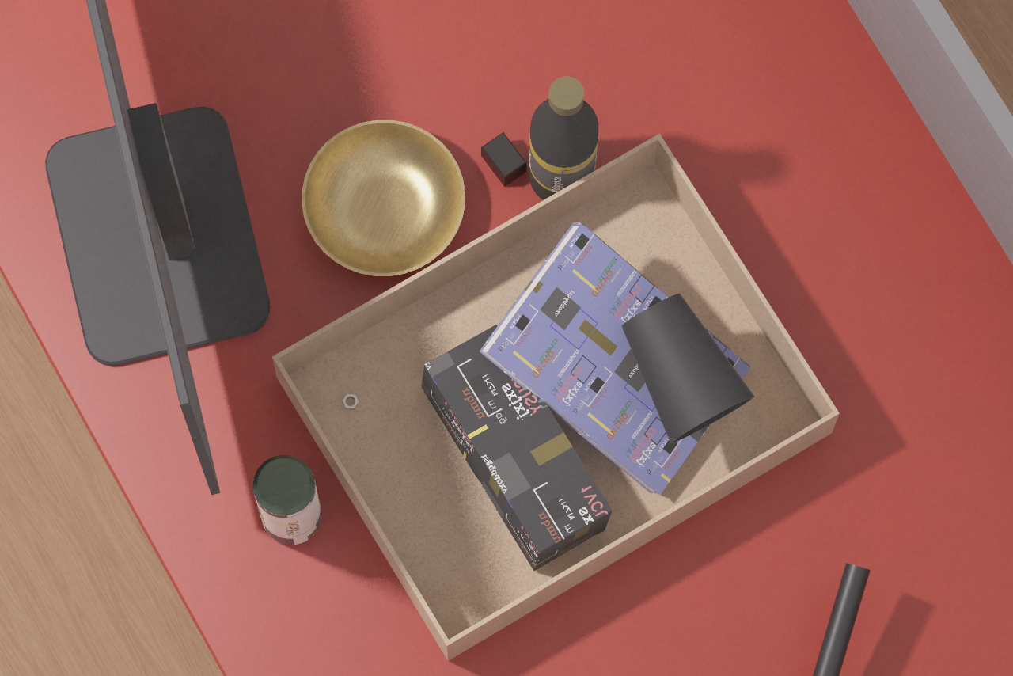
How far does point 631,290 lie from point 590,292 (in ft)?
0.126

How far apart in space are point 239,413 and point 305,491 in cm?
18.1

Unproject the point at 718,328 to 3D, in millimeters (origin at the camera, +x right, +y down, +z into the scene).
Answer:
(191, -9, 3289)

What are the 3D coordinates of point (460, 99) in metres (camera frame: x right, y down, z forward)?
(-0.042, -0.219, 3.347)

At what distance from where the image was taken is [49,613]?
3923 mm

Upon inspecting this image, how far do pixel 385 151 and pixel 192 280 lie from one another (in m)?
0.211

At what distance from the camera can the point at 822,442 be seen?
3.265m

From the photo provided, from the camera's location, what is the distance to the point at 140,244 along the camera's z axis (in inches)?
129.92

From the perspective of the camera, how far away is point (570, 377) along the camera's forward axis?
319.5 cm

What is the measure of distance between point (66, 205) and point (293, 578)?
1.315 feet

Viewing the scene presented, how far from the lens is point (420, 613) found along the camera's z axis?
321.3cm

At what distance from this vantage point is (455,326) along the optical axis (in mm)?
3288

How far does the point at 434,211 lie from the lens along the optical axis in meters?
3.312

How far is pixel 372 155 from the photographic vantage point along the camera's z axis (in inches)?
130.79
